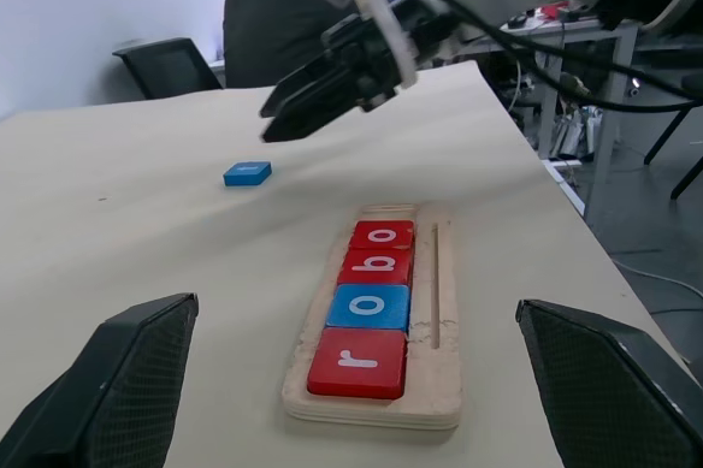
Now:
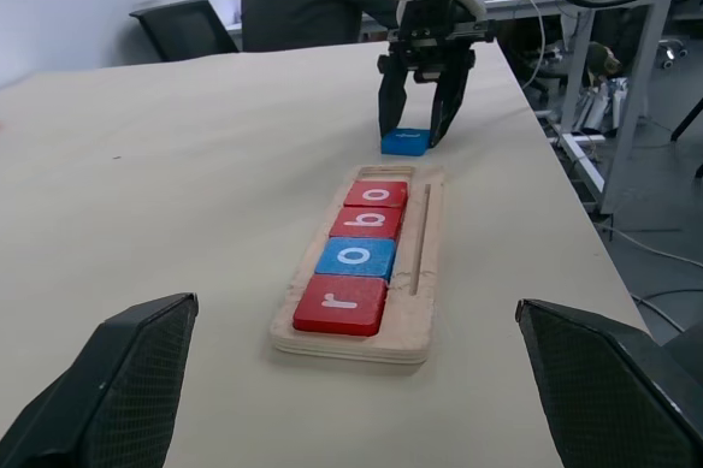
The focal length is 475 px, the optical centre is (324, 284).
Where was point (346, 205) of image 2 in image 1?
[351, 247]
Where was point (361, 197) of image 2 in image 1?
[367, 239]
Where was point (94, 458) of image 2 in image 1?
on the gripper
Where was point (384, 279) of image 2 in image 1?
[403, 331]
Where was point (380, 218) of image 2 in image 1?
[390, 261]
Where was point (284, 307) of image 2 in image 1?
[296, 366]
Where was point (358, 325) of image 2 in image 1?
[381, 387]
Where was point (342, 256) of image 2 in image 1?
[354, 306]
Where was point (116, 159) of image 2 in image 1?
[102, 201]
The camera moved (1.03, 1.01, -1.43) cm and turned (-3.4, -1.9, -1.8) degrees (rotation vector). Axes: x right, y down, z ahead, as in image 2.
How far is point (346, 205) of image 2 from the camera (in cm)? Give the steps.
Match in image 1: (351, 247)
Lens distortion: small
Without the rotation = (351, 247) rotated by (3.4, 1.9, 1.8) degrees = (369, 219)
Parallax in x = 369 - 346 = 23 px
Pixels from centre = 369 - 324 = 45 px
Depth = (focal length * move right - pixels from centre * move ahead) / parallax = (475 * 1.03 - 45 * (-1.43)) / 23 = (489.25 - (-64.35)) / 23 = 553.6 / 23 = 24.1 cm
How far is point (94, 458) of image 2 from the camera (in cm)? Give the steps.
Match in image 1: it moves with the camera, so can't triangulate
Estimated depth ≈ 5.8 cm
